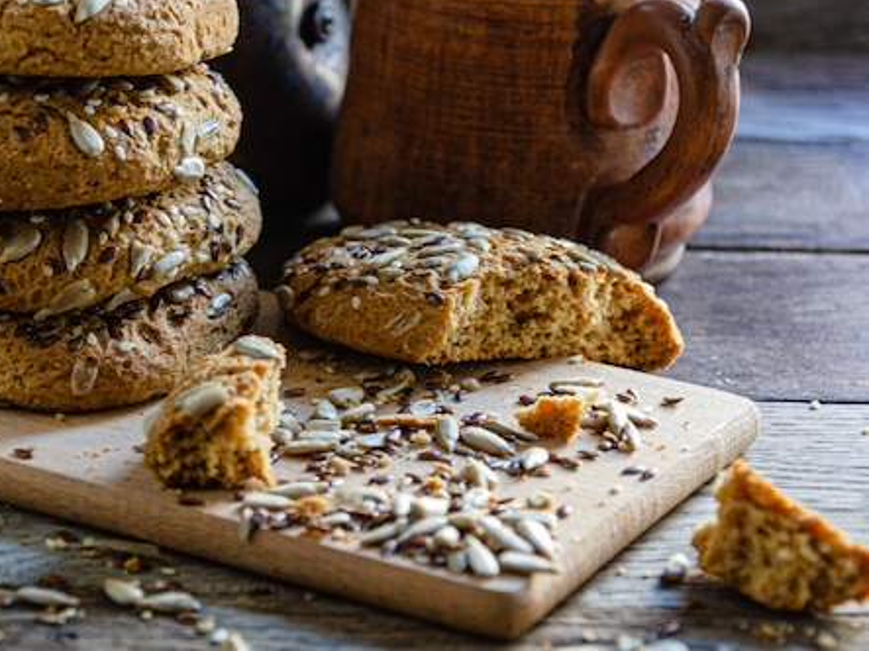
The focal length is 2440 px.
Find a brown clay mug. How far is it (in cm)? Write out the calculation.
Location: (536, 75)
Edge pixels: (352, 32), (736, 118)
Size in the image = √((736 − 352)² + (118 − 32)²) = 394 px
Real size ≈ 9.0 cm
Distance from the camera = focal length × real size / size in the image = 2440 × 9.0 / 394 = 55.7 cm
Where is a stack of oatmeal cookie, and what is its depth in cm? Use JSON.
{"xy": [34, 167], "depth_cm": 47.2}
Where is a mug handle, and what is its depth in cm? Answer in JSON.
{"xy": [646, 97], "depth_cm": 55.6}
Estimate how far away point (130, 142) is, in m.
0.479
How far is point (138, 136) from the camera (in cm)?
48.1
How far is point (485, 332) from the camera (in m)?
0.508
